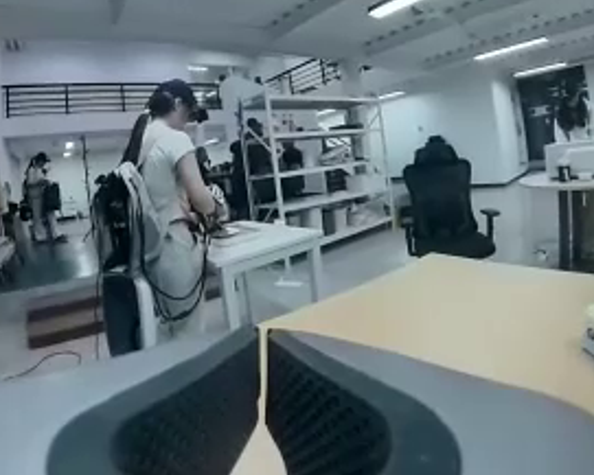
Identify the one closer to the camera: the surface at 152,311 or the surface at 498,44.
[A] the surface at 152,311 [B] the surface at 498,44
[A] the surface at 152,311

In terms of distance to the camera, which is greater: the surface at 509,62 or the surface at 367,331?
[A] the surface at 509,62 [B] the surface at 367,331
[A] the surface at 509,62

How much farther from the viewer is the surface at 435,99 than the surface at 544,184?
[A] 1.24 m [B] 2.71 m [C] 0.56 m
[B] 2.71 m

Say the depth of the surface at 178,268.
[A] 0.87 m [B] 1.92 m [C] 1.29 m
[C] 1.29 m

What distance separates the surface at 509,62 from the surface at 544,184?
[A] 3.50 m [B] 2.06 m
[A] 3.50 m

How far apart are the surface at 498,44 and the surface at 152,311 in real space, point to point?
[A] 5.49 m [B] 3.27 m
[A] 5.49 m

